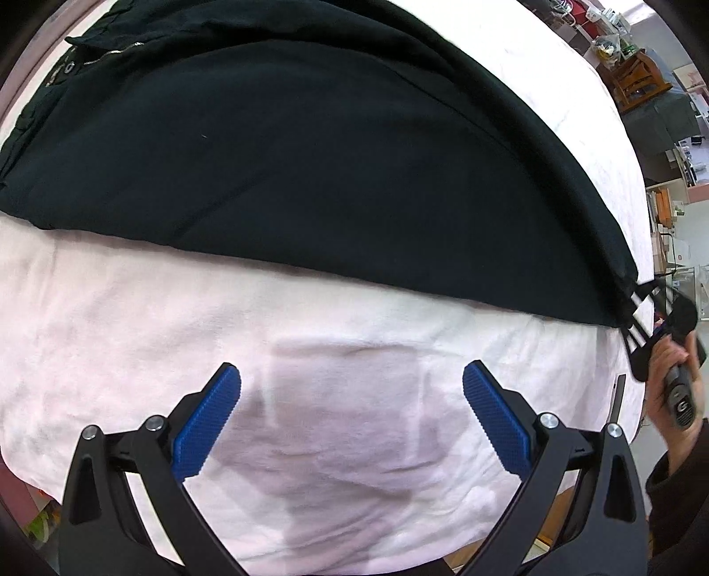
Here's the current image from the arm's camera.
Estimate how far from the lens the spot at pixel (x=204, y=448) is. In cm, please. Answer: about 7.0 cm
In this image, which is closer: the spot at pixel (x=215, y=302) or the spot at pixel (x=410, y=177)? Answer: the spot at pixel (x=215, y=302)
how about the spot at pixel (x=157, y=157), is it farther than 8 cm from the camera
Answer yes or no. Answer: yes
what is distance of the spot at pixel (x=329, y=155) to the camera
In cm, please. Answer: about 14.5 cm
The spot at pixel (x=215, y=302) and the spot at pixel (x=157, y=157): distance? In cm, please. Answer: about 9.4 cm
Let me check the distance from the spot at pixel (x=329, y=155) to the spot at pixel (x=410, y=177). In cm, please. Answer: about 5.3 cm
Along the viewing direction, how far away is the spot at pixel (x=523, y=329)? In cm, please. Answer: about 20.8 cm
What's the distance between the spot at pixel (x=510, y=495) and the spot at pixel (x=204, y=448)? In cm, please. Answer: about 30.7 cm
